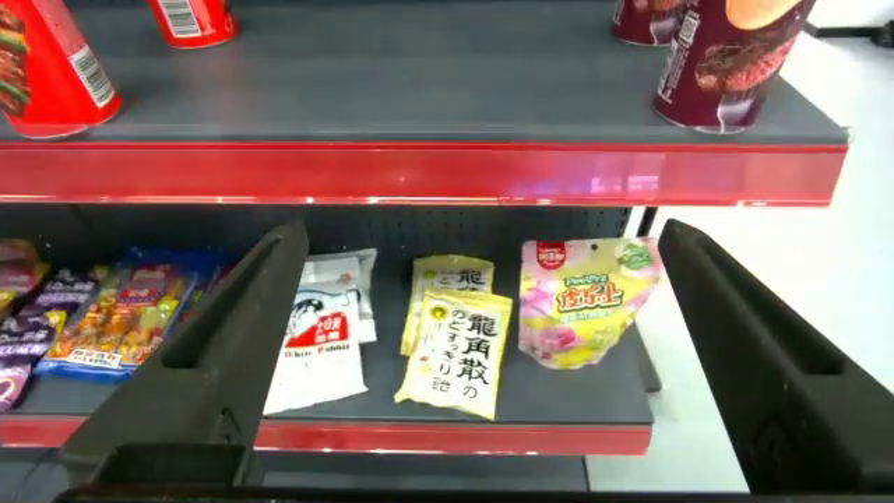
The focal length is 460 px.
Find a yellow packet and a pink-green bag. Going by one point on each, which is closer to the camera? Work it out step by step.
Yellow packet: at (454, 336), depth ~ 65.9 cm
Pink-green bag: at (580, 302), depth ~ 57.6 cm
Comparison: 57.6 < 65.9
Closer: pink-green bag
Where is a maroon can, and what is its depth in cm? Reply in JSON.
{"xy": [727, 56], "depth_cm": 26.7}
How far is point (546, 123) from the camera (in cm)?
30.5
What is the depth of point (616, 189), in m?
0.305
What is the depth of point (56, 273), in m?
0.799
